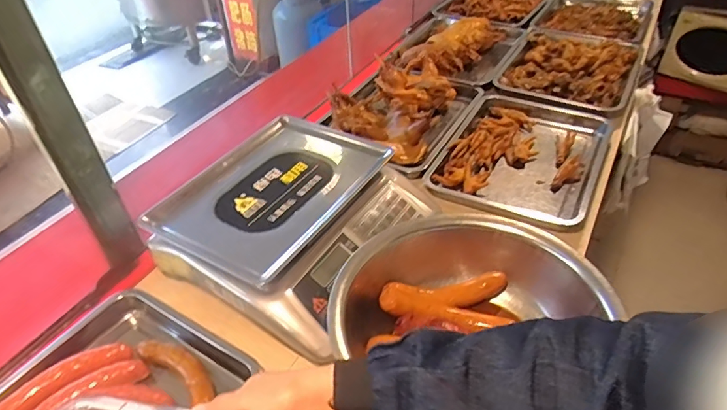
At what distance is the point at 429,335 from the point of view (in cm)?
39.5

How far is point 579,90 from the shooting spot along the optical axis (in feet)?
3.83

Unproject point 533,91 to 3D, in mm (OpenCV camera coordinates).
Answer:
(395, -262, 1155)

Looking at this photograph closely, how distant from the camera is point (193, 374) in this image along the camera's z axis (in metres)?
0.62

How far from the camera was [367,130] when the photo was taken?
93.8 centimetres

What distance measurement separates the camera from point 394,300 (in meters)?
0.63

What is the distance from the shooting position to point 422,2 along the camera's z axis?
1.48 meters

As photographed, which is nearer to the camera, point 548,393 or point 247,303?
point 548,393

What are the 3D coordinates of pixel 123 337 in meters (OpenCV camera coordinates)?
(-0.346, 0.191, 0.697)

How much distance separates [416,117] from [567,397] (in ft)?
2.47

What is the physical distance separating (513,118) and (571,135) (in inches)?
4.97

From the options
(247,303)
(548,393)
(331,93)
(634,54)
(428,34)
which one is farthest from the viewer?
(428,34)

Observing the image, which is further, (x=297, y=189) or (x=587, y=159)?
(x=587, y=159)

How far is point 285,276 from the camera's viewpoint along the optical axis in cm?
65.1

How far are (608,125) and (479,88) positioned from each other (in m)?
0.29

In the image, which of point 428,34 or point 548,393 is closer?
point 548,393

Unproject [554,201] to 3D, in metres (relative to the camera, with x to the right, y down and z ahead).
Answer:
(0.344, -0.006, 0.886)

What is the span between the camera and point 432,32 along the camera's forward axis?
1464mm

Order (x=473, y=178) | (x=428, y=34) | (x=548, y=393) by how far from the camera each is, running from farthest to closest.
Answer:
(x=428, y=34) → (x=473, y=178) → (x=548, y=393)

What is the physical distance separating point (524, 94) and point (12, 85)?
978mm

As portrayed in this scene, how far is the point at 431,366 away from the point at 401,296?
0.922 feet

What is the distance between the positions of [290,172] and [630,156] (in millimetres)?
908

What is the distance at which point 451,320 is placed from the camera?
0.64 meters
